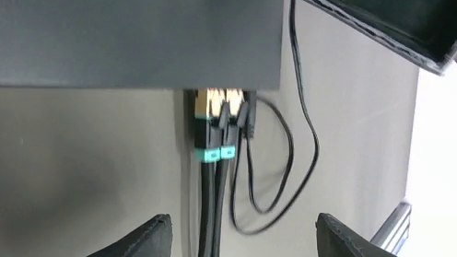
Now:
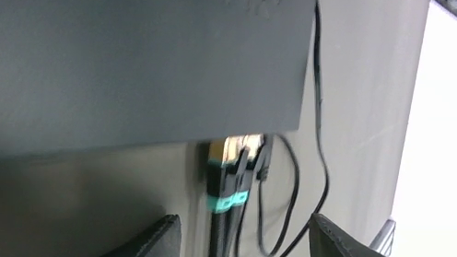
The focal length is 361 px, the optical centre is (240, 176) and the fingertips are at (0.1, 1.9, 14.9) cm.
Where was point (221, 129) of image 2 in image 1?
[198, 78]
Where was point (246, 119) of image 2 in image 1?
[222, 72]
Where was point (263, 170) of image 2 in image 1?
[248, 128]
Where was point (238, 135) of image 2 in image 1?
[216, 88]
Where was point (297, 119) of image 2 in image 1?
[277, 81]
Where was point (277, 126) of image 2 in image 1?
[257, 85]
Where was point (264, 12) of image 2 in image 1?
out of view
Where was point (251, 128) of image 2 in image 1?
[230, 83]
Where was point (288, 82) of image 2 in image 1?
[266, 46]
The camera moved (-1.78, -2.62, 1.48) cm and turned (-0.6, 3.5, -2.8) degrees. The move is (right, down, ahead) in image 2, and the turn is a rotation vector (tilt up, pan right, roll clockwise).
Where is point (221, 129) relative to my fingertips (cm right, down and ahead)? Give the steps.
Same point in image 1: (198, 78)
Lens distortion: small
Corrected for the turn = (198, 78) rotated by (0.6, -3.5, 2.8) degrees = (180, 71)
Disparity in y = 71 − 129 = -58 px
Pixels from centre = 71 − 176 = -105 px
Depth = (focal length × move down − pixels from centre × move ahead) ÷ disparity = (361 × (-2.62) − (-105) × 1.48) ÷ (-58) = (-945.82 − (-155.4)) ÷ (-58) = -790.42 ÷ (-58) = 13.6 cm
Right of the camera = (x − centre x) × depth ÷ focal length = (221 − 240) × 13.6 ÷ 361 = -0.7 cm
Down from the camera = (y − centre y) × depth ÷ focal length = (129 − 176) × 13.6 ÷ 361 = -1.8 cm
From the fingertips = (right, down, depth) − fingertips = (-0.7, -1.8, 13.6) − (0.1, 1.9, 14.9) = (-0.8, -3.7, -1.3) cm
Between the fingers? no
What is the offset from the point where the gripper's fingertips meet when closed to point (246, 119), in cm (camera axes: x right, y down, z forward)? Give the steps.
Same point in image 1: (222, 72)
Lens distortion: small
Corrected for the turn = (222, 72) rotated by (0.6, -3.5, 2.8) degrees = (205, 66)
Disparity in y = 66 − 119 = -53 px
Pixels from centre = 66 − 176 = -110 px
Depth = (focal length × move down − pixels from centre × move ahead) ÷ disparity = (361 × (-2.62) − (-110) × 1.48) ÷ (-53) = (-945.82 − (-162.8)) ÷ (-53) = -783.02 ÷ (-53) = 14.8 cm
Right of the camera = (x − centre x) × depth ÷ focal length = (246 − 240) × 14.8 ÷ 361 = 0.2 cm
Down from the camera = (y − centre y) × depth ÷ focal length = (119 − 176) × 14.8 ÷ 361 = -2.3 cm
From the fingertips = (right, down, depth) − fingertips = (0.2, -2.3, 14.8) − (0.1, 1.9, 14.9) = (0.1, -4.2, -0.1) cm
Between the fingers? no
